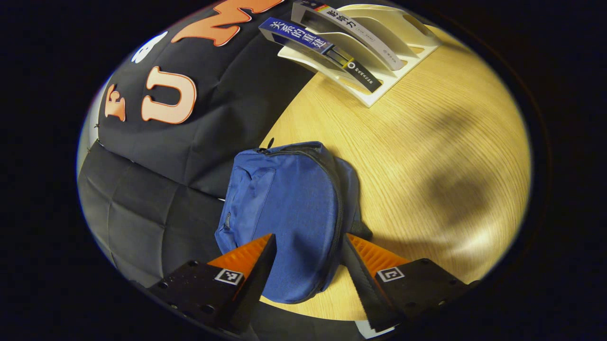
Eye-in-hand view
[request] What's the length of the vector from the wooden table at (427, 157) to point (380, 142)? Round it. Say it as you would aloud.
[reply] Eight centimetres
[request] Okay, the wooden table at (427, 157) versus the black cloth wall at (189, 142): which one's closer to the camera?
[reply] The wooden table
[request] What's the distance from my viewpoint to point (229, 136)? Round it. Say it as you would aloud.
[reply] Sixty-six centimetres
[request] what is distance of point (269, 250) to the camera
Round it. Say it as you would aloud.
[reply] Eleven centimetres
